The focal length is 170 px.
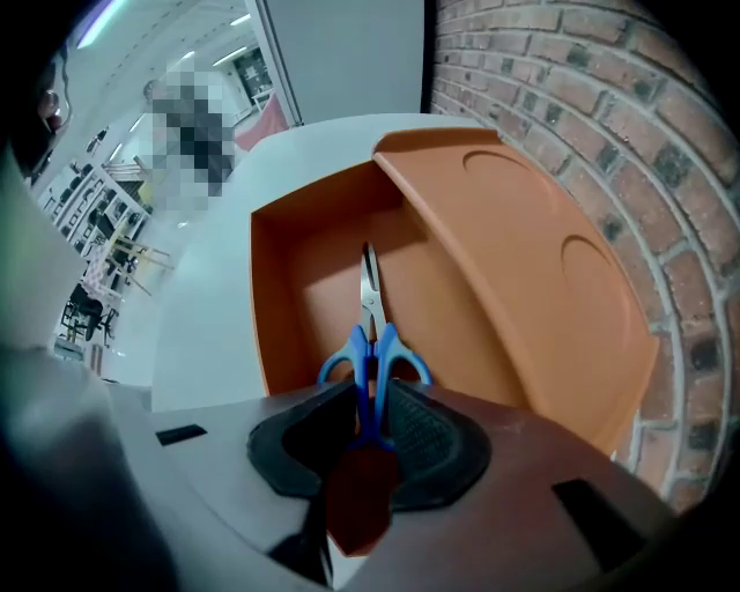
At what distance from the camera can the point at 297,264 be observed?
0.181 metres

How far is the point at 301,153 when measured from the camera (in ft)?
0.940

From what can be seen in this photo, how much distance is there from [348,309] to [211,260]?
0.244 metres

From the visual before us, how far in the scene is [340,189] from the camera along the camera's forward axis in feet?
0.532

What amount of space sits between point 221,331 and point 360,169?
240mm

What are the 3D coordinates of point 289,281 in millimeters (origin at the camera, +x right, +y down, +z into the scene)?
(-88, -13, 176)

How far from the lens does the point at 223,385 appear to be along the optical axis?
148 mm

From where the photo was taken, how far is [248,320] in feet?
0.553

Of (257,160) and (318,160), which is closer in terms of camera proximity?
(318,160)

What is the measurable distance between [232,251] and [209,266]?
2.00 inches

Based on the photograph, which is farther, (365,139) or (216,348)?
(365,139)

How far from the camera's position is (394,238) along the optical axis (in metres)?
0.175

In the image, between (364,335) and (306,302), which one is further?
(306,302)

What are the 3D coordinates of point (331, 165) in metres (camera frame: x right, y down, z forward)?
(-0.069, -0.216, 0.251)

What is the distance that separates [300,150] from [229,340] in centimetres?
37.8

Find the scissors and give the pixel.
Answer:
[372, 348]

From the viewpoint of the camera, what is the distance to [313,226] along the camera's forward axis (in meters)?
0.186

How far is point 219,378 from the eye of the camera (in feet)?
0.496
